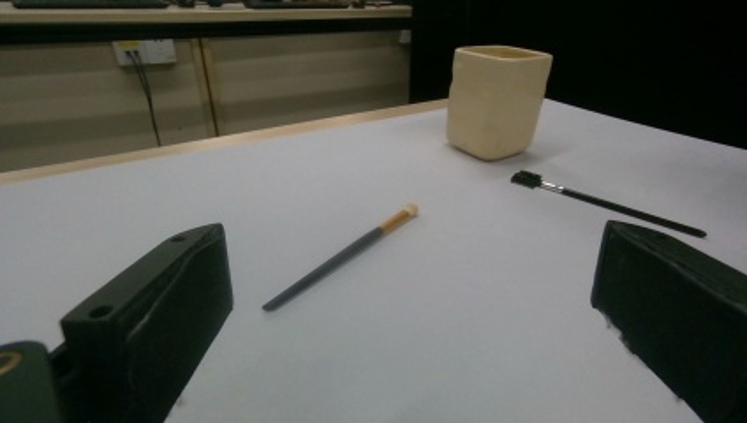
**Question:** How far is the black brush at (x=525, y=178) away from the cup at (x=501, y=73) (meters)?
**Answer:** about 0.108 m

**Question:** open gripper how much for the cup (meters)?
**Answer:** about 0.099 m

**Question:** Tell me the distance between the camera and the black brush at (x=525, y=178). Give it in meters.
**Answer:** about 0.387 m

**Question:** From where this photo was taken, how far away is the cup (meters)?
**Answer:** about 0.377 m

